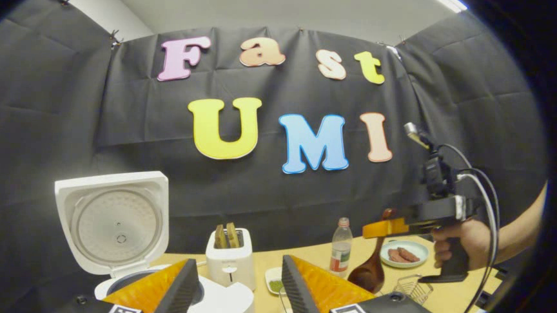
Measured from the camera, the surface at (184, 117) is 0.837 m away.
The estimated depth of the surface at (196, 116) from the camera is 0.845 m.
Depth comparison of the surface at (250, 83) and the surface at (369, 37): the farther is the surface at (369, 37).
